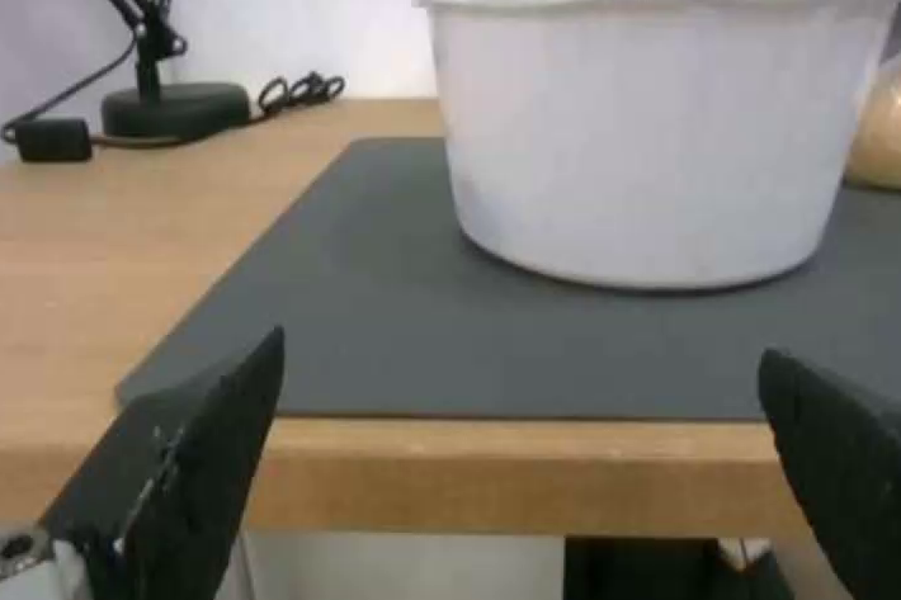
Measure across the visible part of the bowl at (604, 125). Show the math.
Physical size ≈ 18.0 cm
Opposite edges: (443, 119), (852, 135)
Apparent size = √((852 - 443)² + (135 - 119)²) = 409 px
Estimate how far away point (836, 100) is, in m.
0.248
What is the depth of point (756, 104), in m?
0.234
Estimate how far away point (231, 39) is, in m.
0.821
